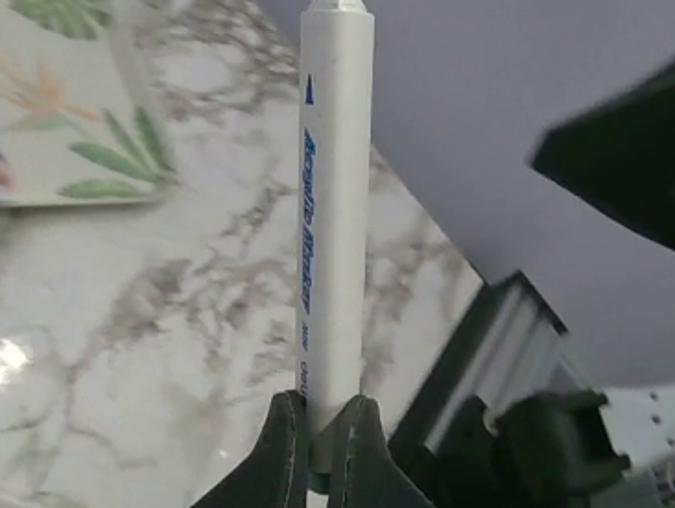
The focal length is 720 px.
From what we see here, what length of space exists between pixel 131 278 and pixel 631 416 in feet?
1.172

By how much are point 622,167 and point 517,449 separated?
319 mm

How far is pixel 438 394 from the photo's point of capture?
2.073 ft

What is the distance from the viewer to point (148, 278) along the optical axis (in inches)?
19.59

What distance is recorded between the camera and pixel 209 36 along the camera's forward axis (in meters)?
0.673

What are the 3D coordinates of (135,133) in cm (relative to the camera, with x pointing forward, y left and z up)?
(54.9, 14.9, 8.8)

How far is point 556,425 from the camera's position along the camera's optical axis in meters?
0.485

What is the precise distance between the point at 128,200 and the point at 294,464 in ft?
1.416

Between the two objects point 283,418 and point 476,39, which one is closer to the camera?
point 283,418

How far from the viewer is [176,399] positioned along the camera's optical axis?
0.464 meters

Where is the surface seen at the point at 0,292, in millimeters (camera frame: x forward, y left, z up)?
(426, 196, -23)

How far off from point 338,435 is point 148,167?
0.455 metres

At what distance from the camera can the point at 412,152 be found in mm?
798

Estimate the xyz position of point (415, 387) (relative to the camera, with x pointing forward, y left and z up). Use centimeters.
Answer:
(61.9, -6.8, -11.6)

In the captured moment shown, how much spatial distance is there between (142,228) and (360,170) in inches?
16.16

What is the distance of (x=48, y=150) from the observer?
1.609 ft

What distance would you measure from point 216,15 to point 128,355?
0.370 metres

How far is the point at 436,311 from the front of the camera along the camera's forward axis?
2.273 feet

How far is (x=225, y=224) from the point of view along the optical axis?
1.868ft

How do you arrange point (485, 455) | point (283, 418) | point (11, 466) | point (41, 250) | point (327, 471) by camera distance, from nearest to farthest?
1. point (327, 471)
2. point (283, 418)
3. point (11, 466)
4. point (41, 250)
5. point (485, 455)

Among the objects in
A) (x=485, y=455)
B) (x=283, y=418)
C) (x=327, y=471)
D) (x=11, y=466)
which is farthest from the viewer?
(x=485, y=455)

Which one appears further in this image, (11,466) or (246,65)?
(246,65)

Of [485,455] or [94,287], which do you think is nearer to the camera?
[94,287]
